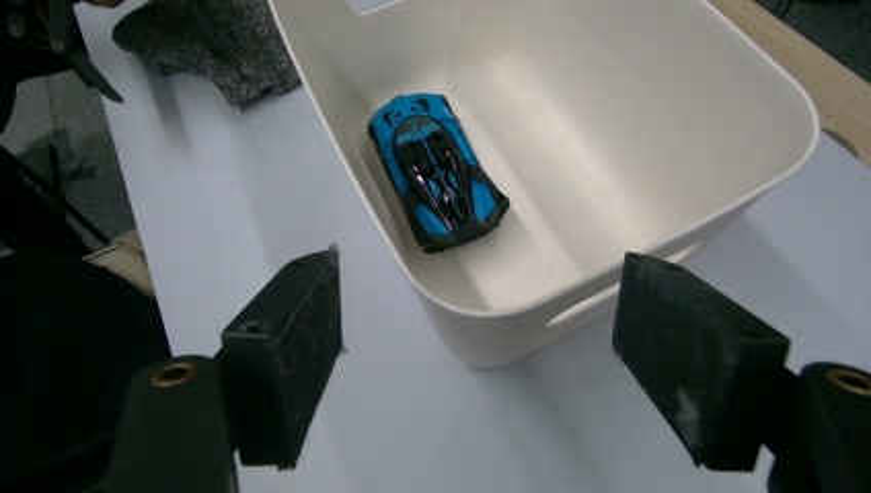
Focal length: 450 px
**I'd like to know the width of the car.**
63 mm

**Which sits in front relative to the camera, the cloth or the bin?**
The bin

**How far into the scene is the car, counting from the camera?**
313 mm

